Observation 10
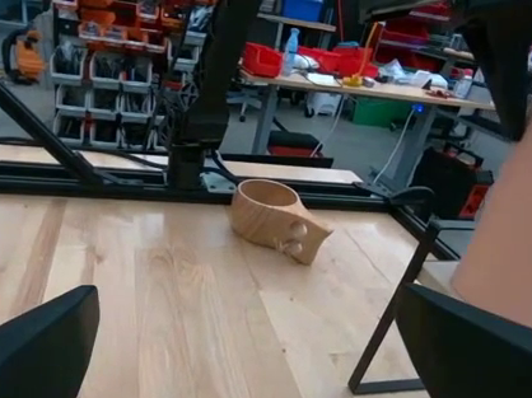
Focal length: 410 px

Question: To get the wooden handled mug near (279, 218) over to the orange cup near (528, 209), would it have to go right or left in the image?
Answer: Right

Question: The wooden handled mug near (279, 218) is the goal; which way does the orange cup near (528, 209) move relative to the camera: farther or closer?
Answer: Farther

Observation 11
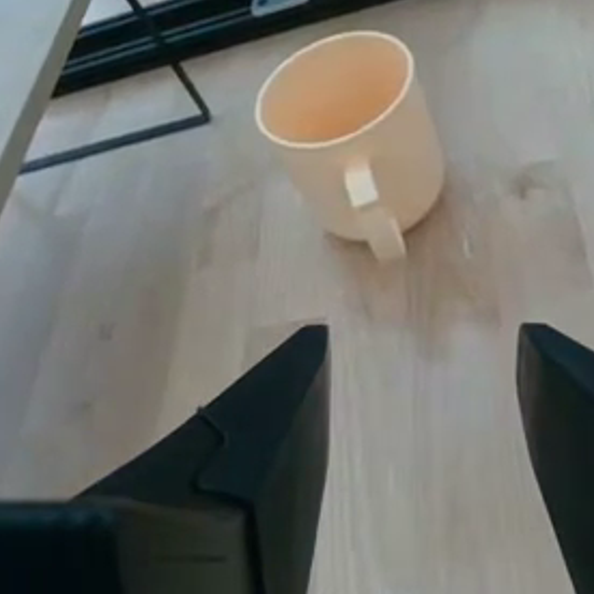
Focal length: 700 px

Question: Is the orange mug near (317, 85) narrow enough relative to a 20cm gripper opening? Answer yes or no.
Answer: Yes

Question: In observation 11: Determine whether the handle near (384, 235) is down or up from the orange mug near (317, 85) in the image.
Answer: Down

